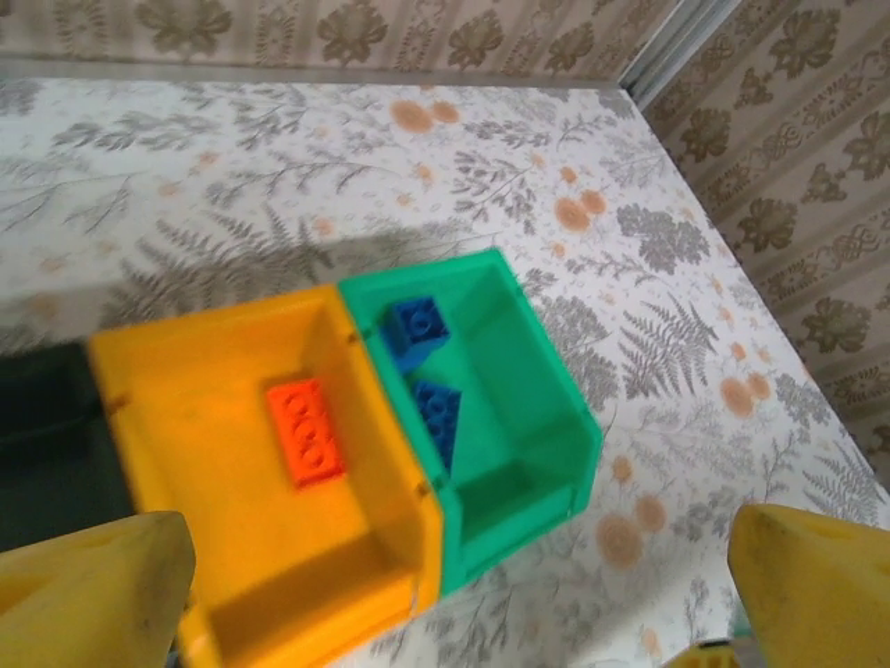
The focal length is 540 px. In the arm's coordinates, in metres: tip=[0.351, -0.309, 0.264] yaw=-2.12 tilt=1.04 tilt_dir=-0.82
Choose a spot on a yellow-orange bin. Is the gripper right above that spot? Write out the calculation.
Yellow-orange bin: at (308, 571)
Spot straight below the gripper: (268, 612)
Error right in the picture ≈ 0.018 m
Error up in the picture ≈ 0.020 m
Picture right, in the arm's axes = (cos(yaw), sin(yaw)) = (cos(-2.12), sin(-2.12)) = (-0.522, -0.853)
Picture up, in the arm's axes = (-sin(yaw), cos(yaw)) = (0.853, -0.522)
Move = error right * picture right + error up * picture up = 0.018 * (-0.522, -0.853) + 0.020 * (0.853, -0.522) = (0.008, -0.026) m
Target = tip + move = (0.351, -0.309) + (0.008, -0.026) = (0.359, -0.335) m
Distance to move = sqrt(0.008^2 + (-0.026)^2) = 0.027 m
Lined up (within 0.02 m)? 0.027 >= 0.02, so no
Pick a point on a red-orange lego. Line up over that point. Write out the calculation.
Red-orange lego: at (308, 439)
Spot straight below the gripper: (268, 612)
Error right in the picture ≈ 0.008 m
Error up in the picture ≈ 0.093 m
Picture right, in the arm's axes = (cos(yaw), sin(yaw)) = (cos(-2.12), sin(-2.12)) = (-0.522, -0.853)
Picture up, in the arm's axes = (-sin(yaw), cos(yaw)) = (0.853, -0.522)
Move = error right * picture right + error up * picture up = 0.008 * (-0.522, -0.853) + 0.093 * (0.853, -0.522) = (0.075, -0.055) m
Target = tip + move = (0.351, -0.309) + (0.075, -0.055) = (0.426, -0.364) m
Distance to move = sqrt(0.075^2 + (-0.055)^2) = 0.093 m
Lined up before moving (within 0.02 m)? 0.093 >= 0.02, so no
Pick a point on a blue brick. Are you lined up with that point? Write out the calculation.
Blue brick: at (415, 330)
Spot straight below the gripper: (268, 612)
Error right in the picture ≈ 0.057 m
Error up in the picture ≈ 0.156 m
Picture right, in the arm's axes = (cos(yaw), sin(yaw)) = (cos(-2.12), sin(-2.12)) = (-0.522, -0.853)
Picture up, in the arm's axes = (-sin(yaw), cos(yaw)) = (0.853, -0.522)
Move = error right * picture right + error up * picture up = 0.057 * (-0.522, -0.853) + 0.156 * (0.853, -0.522) = (0.103, -0.130) m
Target = tip + move = (0.351, -0.309) + (0.103, -0.130) = (0.454, -0.439) m
Distance to move = sqrt(0.103^2 + (-0.130)^2) = 0.166 m
Lined up (within 0.02 m)? 0.166 >= 0.02, so no
